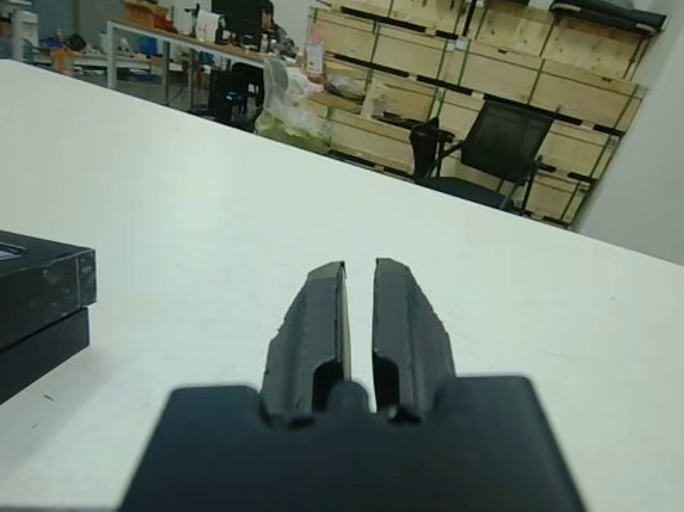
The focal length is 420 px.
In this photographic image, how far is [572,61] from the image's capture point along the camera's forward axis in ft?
8.407

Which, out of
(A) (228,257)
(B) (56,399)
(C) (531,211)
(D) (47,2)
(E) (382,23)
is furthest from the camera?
(D) (47,2)

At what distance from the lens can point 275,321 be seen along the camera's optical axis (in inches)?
9.65

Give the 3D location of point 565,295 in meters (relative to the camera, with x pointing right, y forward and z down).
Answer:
(0.206, 0.375, 0.036)

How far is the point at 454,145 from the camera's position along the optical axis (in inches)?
103.38

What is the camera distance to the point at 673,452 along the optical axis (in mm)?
209

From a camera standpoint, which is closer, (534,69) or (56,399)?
(56,399)

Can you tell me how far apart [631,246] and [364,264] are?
100.15 inches

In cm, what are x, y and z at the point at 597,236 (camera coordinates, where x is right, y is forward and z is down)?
(148.2, 236.8, -11.5)

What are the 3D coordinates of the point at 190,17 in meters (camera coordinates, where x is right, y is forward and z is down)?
(-1.247, 3.645, -1.962)

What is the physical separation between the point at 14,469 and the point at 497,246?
0.440 m

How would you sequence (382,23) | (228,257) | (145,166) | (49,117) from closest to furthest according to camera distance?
(228,257) < (145,166) < (49,117) < (382,23)

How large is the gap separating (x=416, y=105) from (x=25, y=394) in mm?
3074

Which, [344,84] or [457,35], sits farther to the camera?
[344,84]

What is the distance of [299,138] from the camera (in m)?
2.587

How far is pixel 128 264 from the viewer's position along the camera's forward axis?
269mm

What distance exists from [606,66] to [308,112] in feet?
5.948

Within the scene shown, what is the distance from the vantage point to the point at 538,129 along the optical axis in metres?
2.196

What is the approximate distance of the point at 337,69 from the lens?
10.260ft

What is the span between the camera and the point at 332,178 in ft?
1.858

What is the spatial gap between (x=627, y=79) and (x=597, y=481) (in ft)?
9.887

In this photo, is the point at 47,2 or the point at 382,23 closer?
the point at 382,23

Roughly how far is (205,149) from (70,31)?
5238 millimetres
